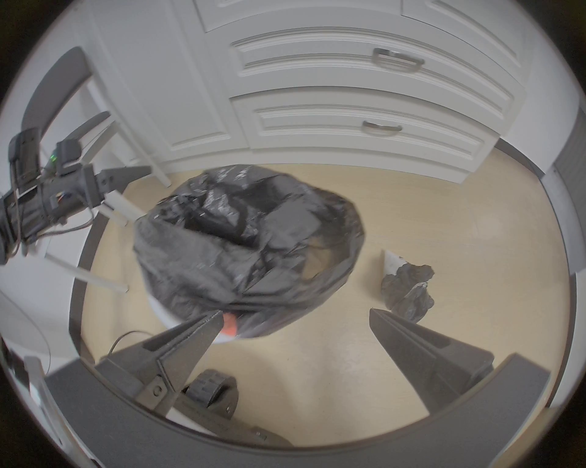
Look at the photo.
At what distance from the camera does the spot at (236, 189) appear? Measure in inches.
8.3
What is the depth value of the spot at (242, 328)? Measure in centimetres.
12.0
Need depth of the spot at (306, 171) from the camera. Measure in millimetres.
513
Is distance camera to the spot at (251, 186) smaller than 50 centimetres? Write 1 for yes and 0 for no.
1
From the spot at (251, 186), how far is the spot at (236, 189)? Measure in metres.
0.027
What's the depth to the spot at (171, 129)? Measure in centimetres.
40.9
